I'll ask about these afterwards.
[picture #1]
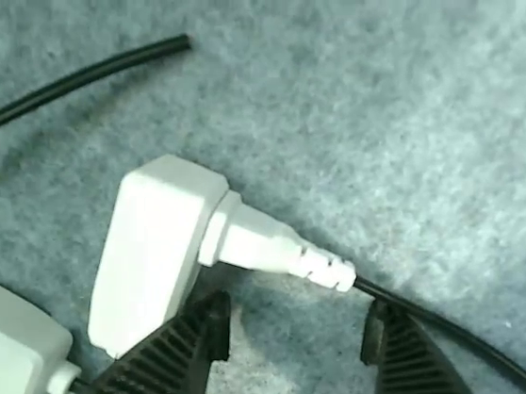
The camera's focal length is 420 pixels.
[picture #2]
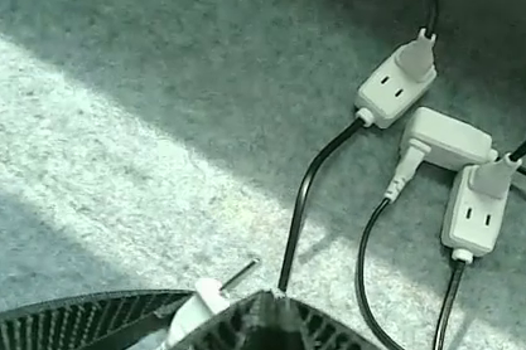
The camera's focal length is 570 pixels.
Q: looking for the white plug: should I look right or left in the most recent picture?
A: right
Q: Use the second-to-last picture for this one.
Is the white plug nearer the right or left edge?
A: left
